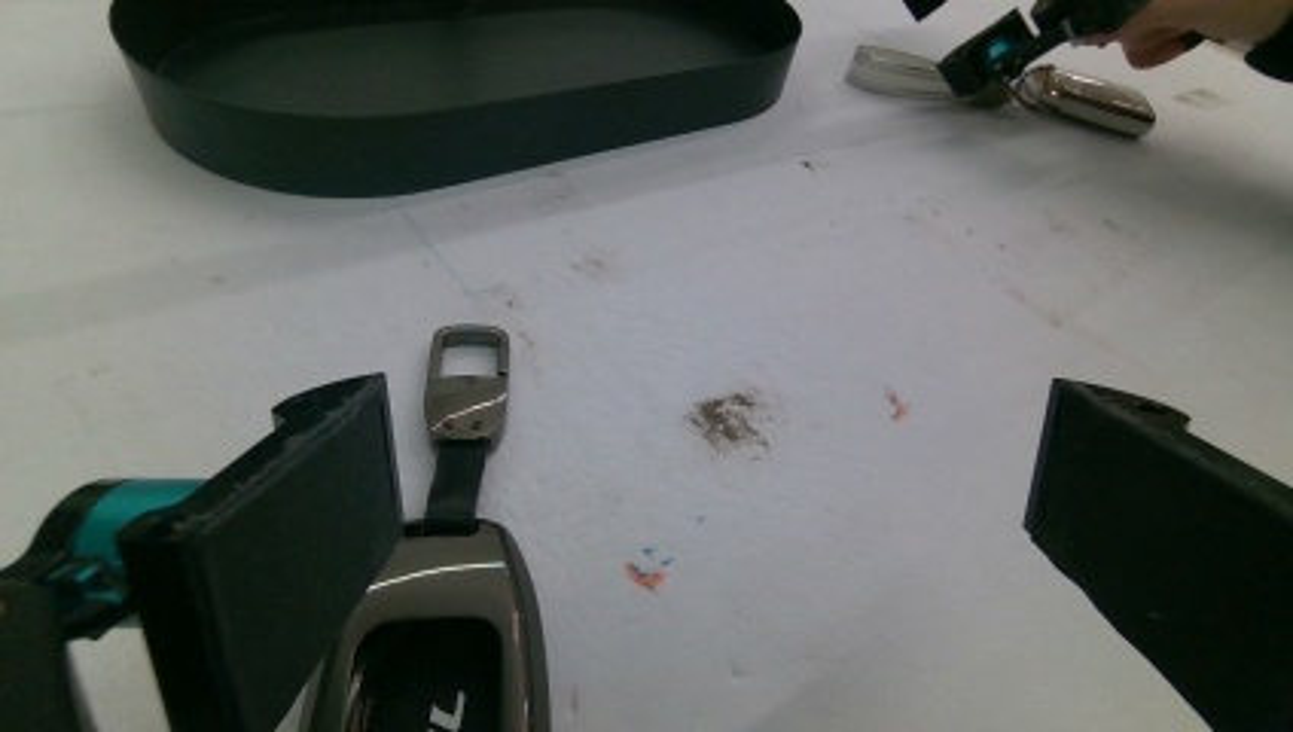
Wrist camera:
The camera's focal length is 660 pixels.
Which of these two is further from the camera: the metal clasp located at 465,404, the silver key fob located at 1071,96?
The silver key fob.
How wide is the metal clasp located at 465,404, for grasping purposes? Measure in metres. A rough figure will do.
0.02 m.
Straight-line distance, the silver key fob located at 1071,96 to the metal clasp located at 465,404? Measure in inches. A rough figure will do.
16 in.
